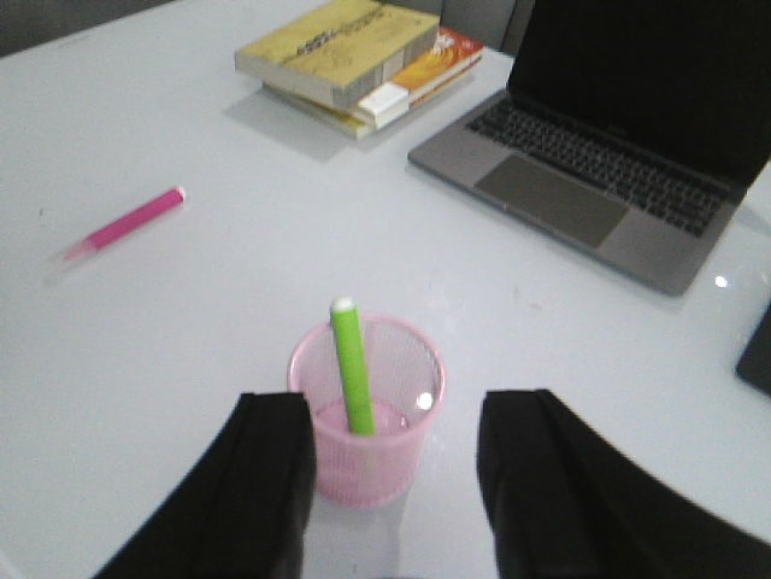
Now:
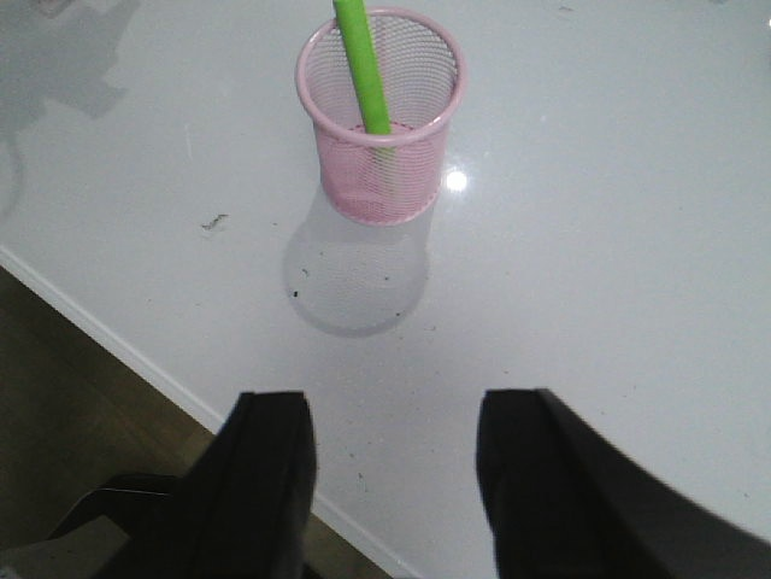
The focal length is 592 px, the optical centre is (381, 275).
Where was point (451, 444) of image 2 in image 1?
out of view
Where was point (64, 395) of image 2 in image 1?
out of view
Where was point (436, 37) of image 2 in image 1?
[421, 341]
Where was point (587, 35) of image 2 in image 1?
[553, 329]
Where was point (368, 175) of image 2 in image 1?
[346, 465]
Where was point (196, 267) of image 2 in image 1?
hidden
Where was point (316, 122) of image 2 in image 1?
hidden
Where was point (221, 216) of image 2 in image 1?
hidden
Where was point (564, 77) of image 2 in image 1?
[534, 367]
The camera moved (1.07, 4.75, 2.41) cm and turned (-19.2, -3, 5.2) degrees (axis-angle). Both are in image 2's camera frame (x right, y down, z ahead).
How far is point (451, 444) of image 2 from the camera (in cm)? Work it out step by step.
Match in image 1: out of view, so can't triangulate
Estimated depth ≈ 33.6 cm
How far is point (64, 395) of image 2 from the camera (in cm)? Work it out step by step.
Match in image 1: out of view, so can't triangulate
Estimated depth ≈ 112.2 cm
